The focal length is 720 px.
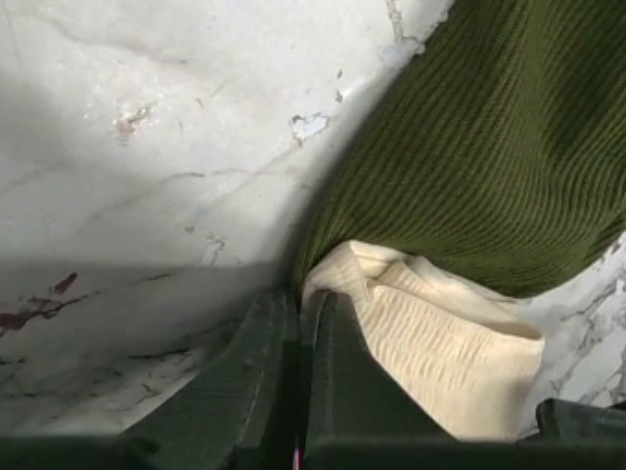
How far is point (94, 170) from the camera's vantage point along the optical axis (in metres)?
0.114

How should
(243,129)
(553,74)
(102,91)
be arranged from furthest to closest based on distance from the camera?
(553,74), (243,129), (102,91)

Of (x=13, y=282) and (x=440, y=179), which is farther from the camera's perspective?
(x=440, y=179)

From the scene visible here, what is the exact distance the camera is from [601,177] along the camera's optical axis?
0.160 metres

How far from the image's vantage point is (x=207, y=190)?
130mm

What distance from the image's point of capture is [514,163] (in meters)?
0.150

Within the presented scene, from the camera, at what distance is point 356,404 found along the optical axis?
8.6 centimetres

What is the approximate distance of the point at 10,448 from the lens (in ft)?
0.112

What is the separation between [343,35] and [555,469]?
0.111 meters

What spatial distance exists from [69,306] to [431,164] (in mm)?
74

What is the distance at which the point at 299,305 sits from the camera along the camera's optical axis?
13.6cm

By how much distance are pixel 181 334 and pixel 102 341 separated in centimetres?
1.7

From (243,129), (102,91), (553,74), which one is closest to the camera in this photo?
(102,91)

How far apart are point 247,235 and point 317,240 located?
15mm

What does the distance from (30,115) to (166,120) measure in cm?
2.2

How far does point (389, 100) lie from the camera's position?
14.7 cm

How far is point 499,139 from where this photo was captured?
14.6 cm

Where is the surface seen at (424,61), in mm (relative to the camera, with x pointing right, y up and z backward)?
(23, 36, -146)

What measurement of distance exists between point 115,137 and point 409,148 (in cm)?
6.0

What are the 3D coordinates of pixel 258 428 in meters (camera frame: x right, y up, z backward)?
(-0.006, -0.021, -0.079)

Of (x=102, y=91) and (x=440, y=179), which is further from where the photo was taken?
(x=440, y=179)

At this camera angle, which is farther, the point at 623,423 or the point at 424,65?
the point at 623,423

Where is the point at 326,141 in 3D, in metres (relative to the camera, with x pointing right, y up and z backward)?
(0.003, 0.019, -0.144)
